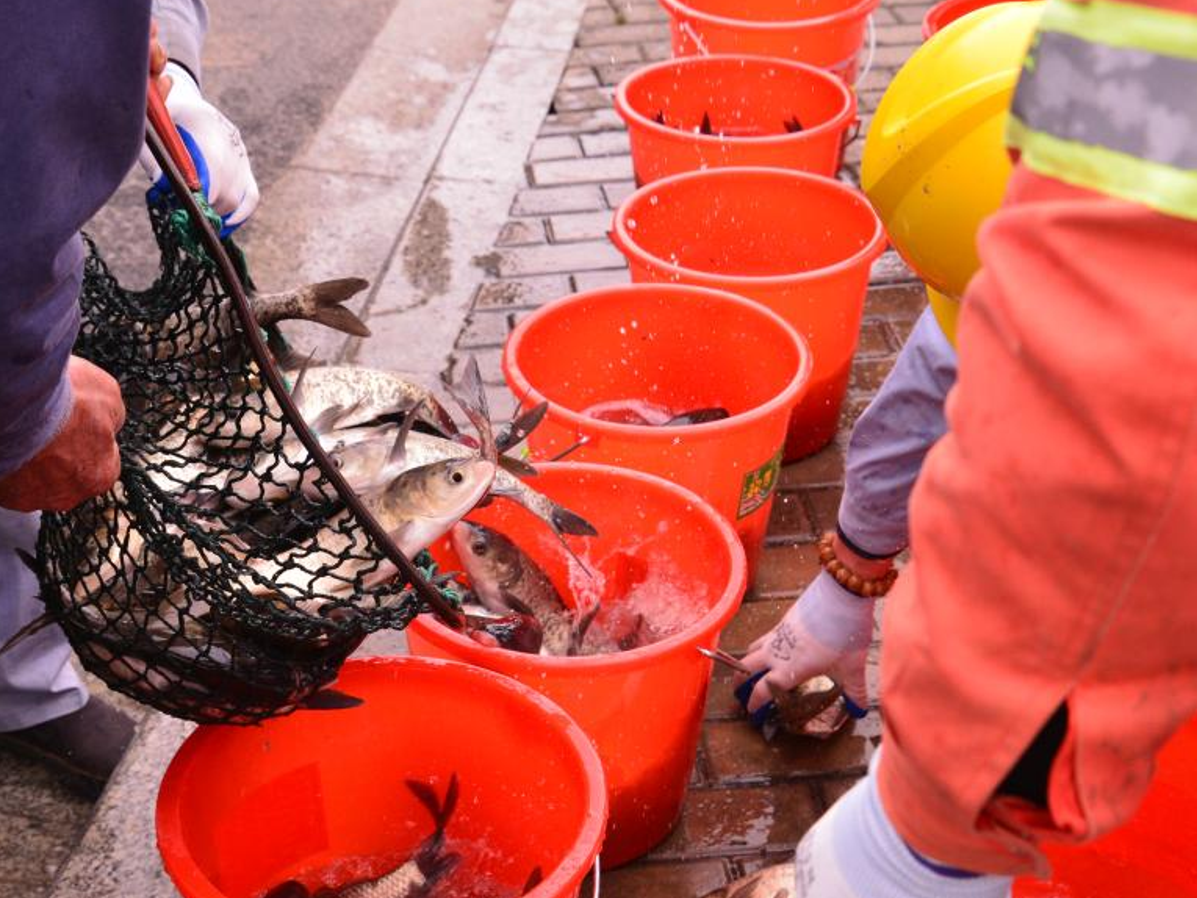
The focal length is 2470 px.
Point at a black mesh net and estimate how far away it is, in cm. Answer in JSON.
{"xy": [208, 513], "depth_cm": 192.4}
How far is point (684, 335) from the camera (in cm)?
272.4
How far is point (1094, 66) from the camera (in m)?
1.36
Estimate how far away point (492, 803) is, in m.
2.15
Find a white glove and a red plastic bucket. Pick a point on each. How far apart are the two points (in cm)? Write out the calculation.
White glove: at (208, 150), depth ≈ 216.0 cm
Red plastic bucket: at (637, 679), depth ≈ 212.7 cm
Difference in the image plane ≈ 59.2 cm
Depth difference = 216.0 − 212.7 = 3.3 cm
Distance = √(difference in the image plane² + depth difference²) = √(59.2² + 3.3²) = 59.3 cm
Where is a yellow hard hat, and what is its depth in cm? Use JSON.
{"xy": [947, 143], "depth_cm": 210.3}
